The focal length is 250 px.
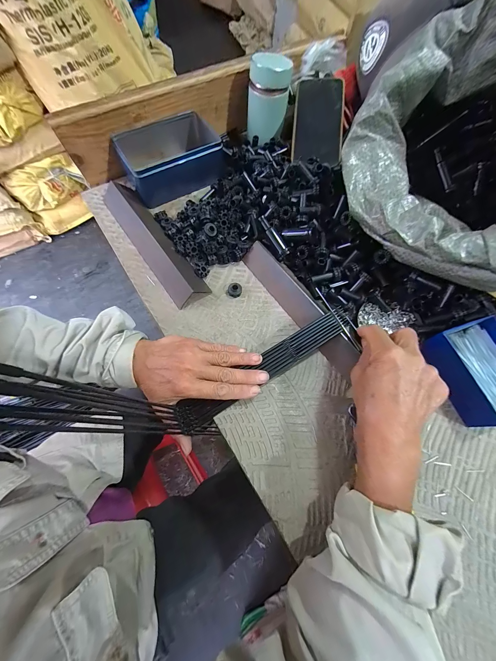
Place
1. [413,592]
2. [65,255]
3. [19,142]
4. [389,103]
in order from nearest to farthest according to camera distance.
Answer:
[413,592]
[389,103]
[19,142]
[65,255]

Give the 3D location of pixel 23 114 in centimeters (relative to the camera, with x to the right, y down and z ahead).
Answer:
(-95.7, -92.4, 108.1)

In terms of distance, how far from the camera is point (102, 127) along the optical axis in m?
0.370

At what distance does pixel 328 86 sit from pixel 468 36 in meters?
0.183

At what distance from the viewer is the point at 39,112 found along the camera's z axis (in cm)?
116.8

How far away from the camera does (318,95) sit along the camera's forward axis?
41.5 cm

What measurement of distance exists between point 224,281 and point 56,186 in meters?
1.438

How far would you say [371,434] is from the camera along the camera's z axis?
0.216 m

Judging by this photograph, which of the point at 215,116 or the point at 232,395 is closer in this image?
the point at 232,395

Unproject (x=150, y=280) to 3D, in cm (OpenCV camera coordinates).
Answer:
(-13.8, -7.1, 35.7)

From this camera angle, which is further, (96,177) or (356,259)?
(96,177)

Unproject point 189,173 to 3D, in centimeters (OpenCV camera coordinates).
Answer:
(-9.5, -25.2, 40.8)

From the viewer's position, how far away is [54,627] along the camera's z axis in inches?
6.65

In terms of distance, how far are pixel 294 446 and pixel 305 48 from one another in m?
0.622

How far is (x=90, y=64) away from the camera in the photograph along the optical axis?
980 mm

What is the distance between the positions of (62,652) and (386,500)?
0.244 m

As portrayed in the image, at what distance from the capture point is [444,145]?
0.406 m

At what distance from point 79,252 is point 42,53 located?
78.4cm

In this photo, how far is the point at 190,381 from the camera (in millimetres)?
268

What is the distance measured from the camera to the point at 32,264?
1.400 metres

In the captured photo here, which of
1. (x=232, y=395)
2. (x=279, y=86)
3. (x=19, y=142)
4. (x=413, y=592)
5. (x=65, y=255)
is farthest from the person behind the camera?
(x=65, y=255)

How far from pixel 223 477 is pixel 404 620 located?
1.168ft

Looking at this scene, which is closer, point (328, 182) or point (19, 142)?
point (328, 182)
